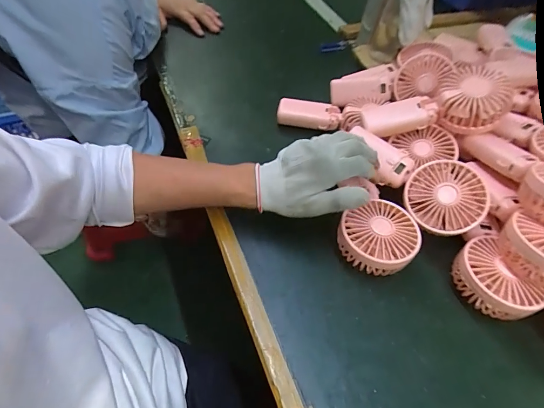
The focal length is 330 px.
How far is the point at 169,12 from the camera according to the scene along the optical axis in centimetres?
74.4

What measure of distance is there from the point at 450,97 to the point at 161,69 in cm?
48.3

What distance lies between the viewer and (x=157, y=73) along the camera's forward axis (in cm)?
61.9

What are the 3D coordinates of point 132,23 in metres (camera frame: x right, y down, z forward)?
(-0.235, -0.304, 0.559)

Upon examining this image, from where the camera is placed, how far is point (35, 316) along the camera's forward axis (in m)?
0.28

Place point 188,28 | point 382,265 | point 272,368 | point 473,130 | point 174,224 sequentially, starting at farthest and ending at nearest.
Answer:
point 174,224 → point 188,28 → point 473,130 → point 382,265 → point 272,368

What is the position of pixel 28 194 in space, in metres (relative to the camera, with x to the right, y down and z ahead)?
(-0.212, -0.009, 0.290)

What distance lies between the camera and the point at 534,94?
1.525 ft

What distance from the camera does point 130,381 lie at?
371 mm

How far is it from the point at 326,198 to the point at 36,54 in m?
0.45

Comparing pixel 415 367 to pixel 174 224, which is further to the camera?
pixel 174 224

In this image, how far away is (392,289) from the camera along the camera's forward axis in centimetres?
38.5

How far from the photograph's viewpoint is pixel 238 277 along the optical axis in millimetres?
377

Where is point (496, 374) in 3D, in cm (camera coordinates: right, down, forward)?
(22.7, 17.2, 33.7)

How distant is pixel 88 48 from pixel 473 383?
2.082 ft

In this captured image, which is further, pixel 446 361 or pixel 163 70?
pixel 163 70

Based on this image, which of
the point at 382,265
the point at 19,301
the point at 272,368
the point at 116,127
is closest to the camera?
the point at 19,301

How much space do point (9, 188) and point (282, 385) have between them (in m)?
0.29

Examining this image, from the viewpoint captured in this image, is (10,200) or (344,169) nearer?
(10,200)

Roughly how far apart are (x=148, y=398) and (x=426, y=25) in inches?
25.97

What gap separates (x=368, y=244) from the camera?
0.37 m

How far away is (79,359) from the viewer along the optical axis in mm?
311

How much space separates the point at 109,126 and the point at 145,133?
73mm
